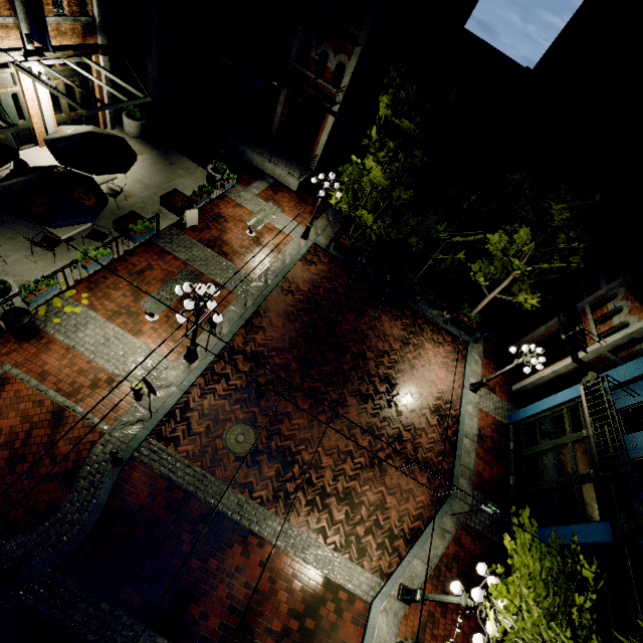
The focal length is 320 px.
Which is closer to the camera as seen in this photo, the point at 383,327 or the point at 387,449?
the point at 387,449

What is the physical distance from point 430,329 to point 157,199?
14.2 metres

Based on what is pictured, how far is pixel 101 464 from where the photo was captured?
820 cm

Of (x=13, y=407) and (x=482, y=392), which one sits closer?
(x=13, y=407)

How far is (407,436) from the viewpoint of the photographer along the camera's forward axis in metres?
12.3

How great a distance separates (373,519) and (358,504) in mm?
629

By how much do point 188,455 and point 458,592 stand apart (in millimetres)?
7335

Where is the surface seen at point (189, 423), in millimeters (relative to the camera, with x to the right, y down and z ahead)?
(-3965, 3060, 9648)

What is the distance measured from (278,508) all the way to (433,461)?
6124 mm

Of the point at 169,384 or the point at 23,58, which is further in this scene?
the point at 23,58

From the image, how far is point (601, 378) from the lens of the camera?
1035cm

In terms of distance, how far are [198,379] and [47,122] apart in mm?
12348

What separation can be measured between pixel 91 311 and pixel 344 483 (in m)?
9.79

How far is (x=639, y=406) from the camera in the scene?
33.9ft

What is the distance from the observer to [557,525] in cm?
1023

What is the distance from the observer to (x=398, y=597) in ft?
29.3

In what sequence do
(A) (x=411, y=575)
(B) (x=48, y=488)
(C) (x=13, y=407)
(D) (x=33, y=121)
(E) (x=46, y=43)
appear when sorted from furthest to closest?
(D) (x=33, y=121) → (E) (x=46, y=43) → (A) (x=411, y=575) → (C) (x=13, y=407) → (B) (x=48, y=488)

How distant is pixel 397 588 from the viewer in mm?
9109

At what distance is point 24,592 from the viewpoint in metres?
6.63

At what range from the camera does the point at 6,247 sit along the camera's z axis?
34.2ft

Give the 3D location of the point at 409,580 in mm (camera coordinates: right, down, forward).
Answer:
(2555, 7519, 9344)

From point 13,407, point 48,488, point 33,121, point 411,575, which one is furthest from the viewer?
point 33,121

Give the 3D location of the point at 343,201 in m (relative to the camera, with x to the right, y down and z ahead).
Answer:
(0.96, -5.32, 14.24)
